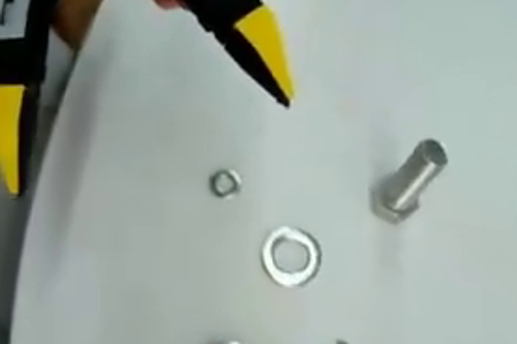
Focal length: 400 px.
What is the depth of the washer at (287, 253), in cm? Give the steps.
Actual size ≈ 3.6 cm
Edges: (269, 235), (311, 277)
Size in the image = √((311 - 269)² + (277 - 235)²) = 59 px
Distance = focal length · actual size / size in the image = 400 · 3.6 / 59 = 24.4 cm
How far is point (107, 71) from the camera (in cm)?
28.5
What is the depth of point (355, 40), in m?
0.31
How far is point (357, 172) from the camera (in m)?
0.26
